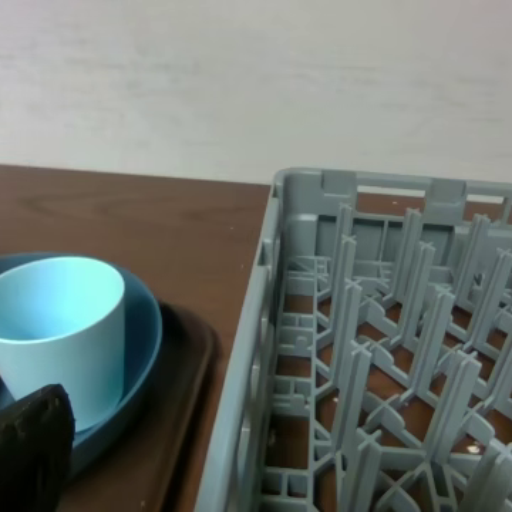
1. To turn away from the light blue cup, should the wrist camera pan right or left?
right
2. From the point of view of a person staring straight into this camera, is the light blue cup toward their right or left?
right
